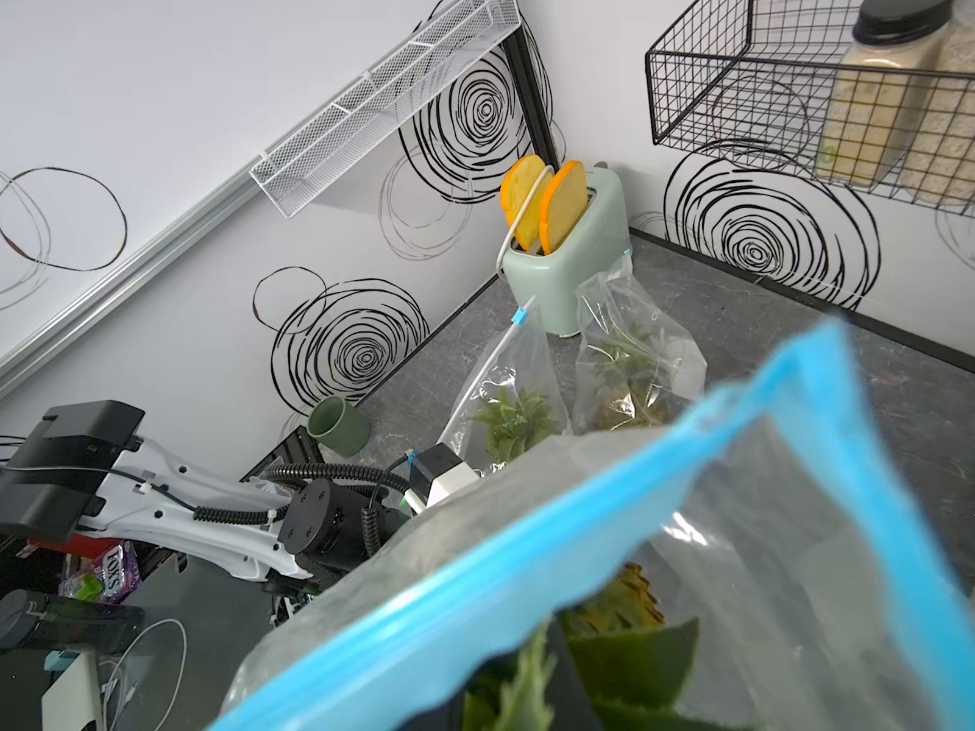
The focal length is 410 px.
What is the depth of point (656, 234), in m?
0.77
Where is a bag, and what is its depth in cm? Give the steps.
Pixel: (639, 359)
Opposite edges: (581, 342), (696, 346)
Size in pixels = √((696 - 581)² + (346 - 342)²) = 115 px
Actual size ≈ 13.2 cm
Distance from the camera = focal length × actual size / size in pixels = 410 × 13.2 / 115 = 47.1 cm
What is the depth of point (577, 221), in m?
0.61
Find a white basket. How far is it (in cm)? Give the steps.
Pixel: (294, 171)
Opposite edges: (368, 70), (408, 118)
Size in pixels = √((408 - 368)² + (118 - 70)²) = 62 px
Actual size ≈ 9.3 cm
Distance from the camera = focal length × actual size / size in pixels = 410 × 9.3 / 62 = 61.5 cm
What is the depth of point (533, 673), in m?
0.07
